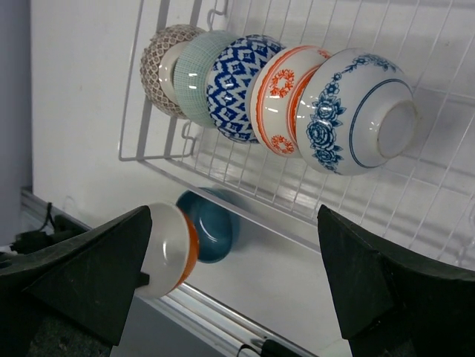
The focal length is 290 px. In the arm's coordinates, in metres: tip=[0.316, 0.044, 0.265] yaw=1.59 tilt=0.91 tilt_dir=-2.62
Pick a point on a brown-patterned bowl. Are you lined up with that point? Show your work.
Brown-patterned bowl: at (168, 42)
Spot straight below the gripper: (349, 172)
Offset right in the picture: about -0.171 m
Offset up in the picture: about 0.149 m
Picture right, in the arm's axes = (cos(yaw), sin(yaw)) = (cos(1.59), sin(1.59)) = (-0.019, 1.000)
Picture up, in the arm's axes = (-sin(yaw), cos(yaw)) = (-1.000, -0.019)
Move = offset right * picture right + offset up * picture up = -0.171 * (-0.019, 1.000) + 0.149 * (-1.000, -0.019) = (-0.146, -0.174) m
New position = tip + move = (0.316, 0.044) + (-0.146, -0.174) = (0.170, -0.130) m
Distance to move = sqrt((-0.146)^2 + (-0.174)^2) = 0.227 m
Lined up (within 0.02 m)? 0.227 >= 0.02, so no
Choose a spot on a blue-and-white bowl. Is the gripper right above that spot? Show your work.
Blue-and-white bowl: at (234, 71)
Spot straight below the gripper: (349, 172)
Offset right in the picture: about -0.076 m
Offset up in the picture: about 0.103 m
Picture right, in the arm's axes = (cos(yaw), sin(yaw)) = (cos(1.59), sin(1.59)) = (-0.019, 1.000)
Picture up, in the arm's axes = (-sin(yaw), cos(yaw)) = (-1.000, -0.019)
Move = offset right * picture right + offset up * picture up = -0.076 * (-0.019, 1.000) + 0.103 * (-1.000, -0.019) = (-0.102, -0.078) m
New position = tip + move = (0.316, 0.044) + (-0.102, -0.078) = (0.214, -0.034) m
Distance to move = sqrt((-0.102)^2 + (-0.078)^2) = 0.128 m
Lined up (within 0.02 m)? 0.128 >= 0.02, so no
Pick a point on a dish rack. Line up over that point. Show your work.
Dish rack: at (416, 201)
Spot straight below the gripper: (349, 172)
Offset right in the picture: about 0.073 m
Offset up in the picture: about -0.028 m
Picture right, in the arm's axes = (cos(yaw), sin(yaw)) = (cos(1.59), sin(1.59)) = (-0.019, 1.000)
Picture up, in the arm's axes = (-sin(yaw), cos(yaw)) = (-1.000, -0.019)
Move = offset right * picture right + offset up * picture up = 0.073 * (-0.019, 1.000) + (-0.028) * (-1.000, -0.019) = (0.027, 0.074) m
New position = tip + move = (0.316, 0.044) + (0.027, 0.074) = (0.343, 0.118) m
Distance to move = sqrt(0.027^2 + 0.074^2) = 0.079 m
Lined up before moving (within 0.02 m)? 0.079 >= 0.02, so no
